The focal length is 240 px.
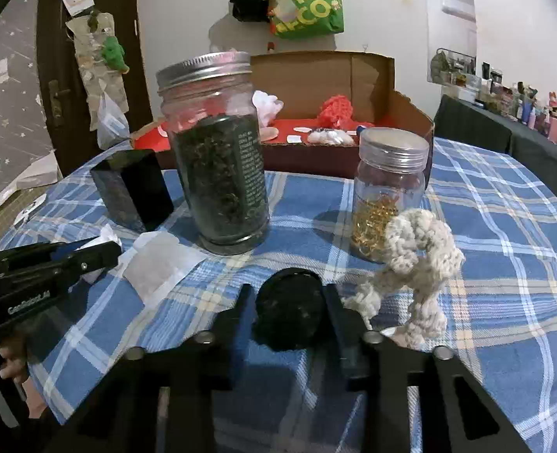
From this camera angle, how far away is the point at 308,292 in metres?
0.107

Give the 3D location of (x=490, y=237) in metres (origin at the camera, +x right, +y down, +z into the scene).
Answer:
(0.183, 0.008, 0.147)

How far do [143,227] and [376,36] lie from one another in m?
1.291

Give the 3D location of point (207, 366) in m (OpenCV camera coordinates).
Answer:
(-0.023, 0.044, 0.064)

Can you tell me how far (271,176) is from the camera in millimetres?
232

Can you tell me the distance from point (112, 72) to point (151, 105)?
0.460 m

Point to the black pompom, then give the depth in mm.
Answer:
(288, 312), 99 mm

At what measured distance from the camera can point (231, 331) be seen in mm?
80

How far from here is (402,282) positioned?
96mm

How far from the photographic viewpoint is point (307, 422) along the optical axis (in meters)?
0.076

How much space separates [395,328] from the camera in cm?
9.7

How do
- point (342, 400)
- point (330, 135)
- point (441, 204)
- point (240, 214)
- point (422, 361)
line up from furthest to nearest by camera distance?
1. point (330, 135)
2. point (441, 204)
3. point (240, 214)
4. point (342, 400)
5. point (422, 361)

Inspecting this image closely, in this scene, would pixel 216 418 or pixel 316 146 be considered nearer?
pixel 216 418

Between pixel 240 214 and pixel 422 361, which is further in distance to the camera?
pixel 240 214

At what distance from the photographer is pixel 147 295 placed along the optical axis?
5.38 inches

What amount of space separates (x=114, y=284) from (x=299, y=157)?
0.194 metres

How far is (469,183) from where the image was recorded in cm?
22.2

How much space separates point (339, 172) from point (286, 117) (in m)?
0.285
